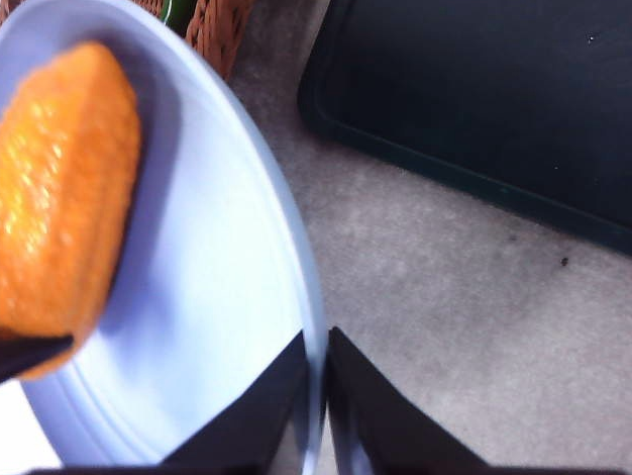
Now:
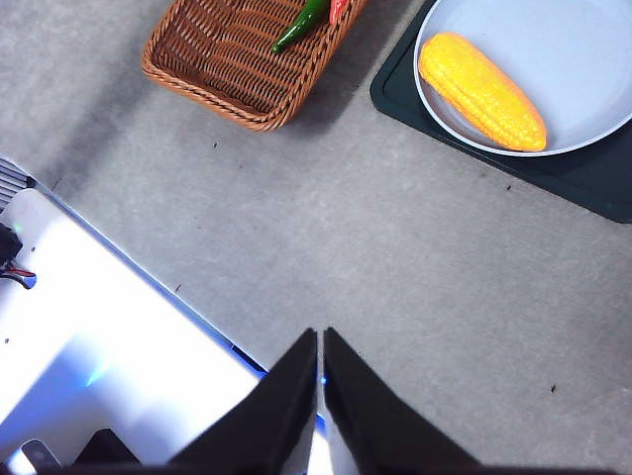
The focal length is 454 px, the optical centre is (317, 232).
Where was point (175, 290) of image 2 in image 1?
hidden
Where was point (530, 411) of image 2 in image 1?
out of view
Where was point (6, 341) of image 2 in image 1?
out of view
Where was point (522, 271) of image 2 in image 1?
[608, 428]
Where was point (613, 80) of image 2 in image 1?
out of view
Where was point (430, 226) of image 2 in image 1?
[430, 341]
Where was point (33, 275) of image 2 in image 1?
out of view
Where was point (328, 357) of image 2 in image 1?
on the gripper
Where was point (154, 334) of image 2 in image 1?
out of view
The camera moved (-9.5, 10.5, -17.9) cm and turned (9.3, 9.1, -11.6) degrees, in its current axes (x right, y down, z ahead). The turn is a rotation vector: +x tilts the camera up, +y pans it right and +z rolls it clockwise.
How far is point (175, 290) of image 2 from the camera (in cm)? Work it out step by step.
In image 1: hidden, so can't triangulate
Depth ≈ 46.3 cm
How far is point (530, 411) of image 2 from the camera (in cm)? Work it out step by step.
In image 1: out of view, so can't triangulate
Depth ≈ 34.6 cm
